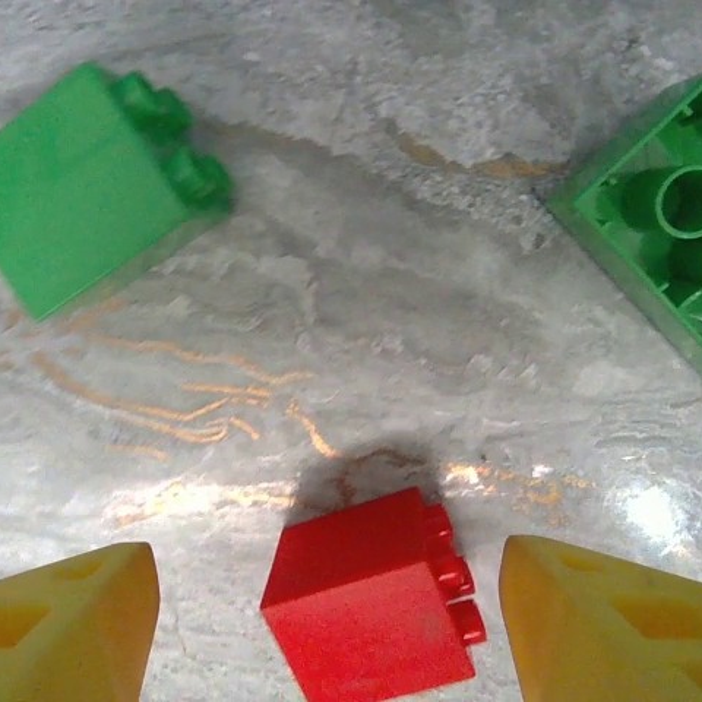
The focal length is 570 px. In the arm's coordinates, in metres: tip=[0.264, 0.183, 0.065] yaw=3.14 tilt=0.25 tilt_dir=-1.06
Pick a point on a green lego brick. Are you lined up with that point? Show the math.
Green lego brick: at (92, 186)
Going straight down, the gripper lands at: (354, 445)
Error right in the picture ≈ -0.044 m
Error up in the picture ≈ 0.063 m
Picture right, in the arm's axes = (cos(yaw), sin(yaw)) = (cos(3.14), sin(3.14)) = (-1.000, 0.002)
Picture up, in the arm's axes = (-sin(yaw), cos(yaw)) = (-0.002, -1.000)
Move = error right × picture right + error up × picture up = -0.044 × (-1.000, 0.002) + 0.063 × (-0.002, -1.000) = (0.044, -0.063) m
Goal = tip + move = (0.264, 0.183) + (0.044, -0.063) = (0.308, 0.120) m
Length of the move = √(0.044² + (-0.063)²) = 0.077 m
Lined up (within 0.02 m)? 0.077 ≥ 0.02, so no
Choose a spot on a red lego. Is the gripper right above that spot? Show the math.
Red lego: at (372, 622)
Going straight down, the gripper lands at: (354, 445)
Error right in the picture ≈ 0.006 m
Error up in the picture ≈ -0.028 m
Picture right, in the arm's axes = (cos(yaw), sin(yaw)) = (cos(3.14), sin(3.14)) = (-1.000, 0.002)
Picture up, in the arm's axes = (-sin(yaw), cos(yaw)) = (-0.002, -1.000)
Move = error right × picture right + error up × picture up = 0.006 × (-1.000, 0.002) + (-0.028) × (-0.002, -1.000) = (-0.006, 0.028) m
Goal = tip + move = (0.264, 0.183) + (-0.006, 0.028) = (0.258, 0.211) m
Length of the move = √((-0.006)² + 0.028²) = 0.029 m
Lined up (within 0.02 m)? 0.029 ≥ 0.02, so no
